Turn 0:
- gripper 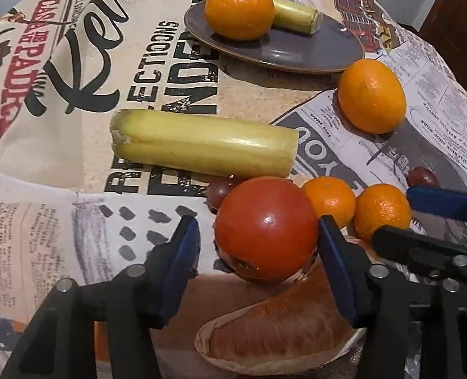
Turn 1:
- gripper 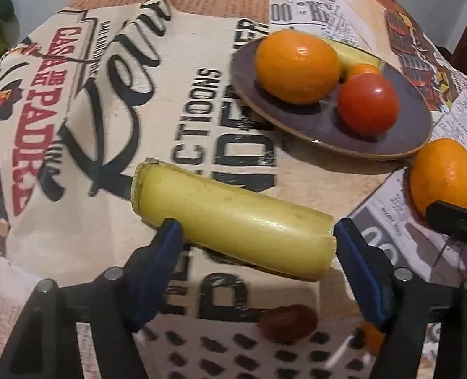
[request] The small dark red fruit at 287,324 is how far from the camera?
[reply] 0.112 m.
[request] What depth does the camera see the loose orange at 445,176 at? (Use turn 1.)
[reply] 0.122 m.
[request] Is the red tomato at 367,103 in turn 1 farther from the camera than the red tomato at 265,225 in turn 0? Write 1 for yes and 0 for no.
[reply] 1
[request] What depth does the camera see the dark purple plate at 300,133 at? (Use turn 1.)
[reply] 0.154 m.
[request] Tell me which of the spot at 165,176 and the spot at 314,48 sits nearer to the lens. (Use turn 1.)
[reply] The spot at 165,176.
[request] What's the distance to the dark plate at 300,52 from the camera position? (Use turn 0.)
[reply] 0.226 m.
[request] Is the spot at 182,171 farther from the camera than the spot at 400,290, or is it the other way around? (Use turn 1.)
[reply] The spot at 182,171.
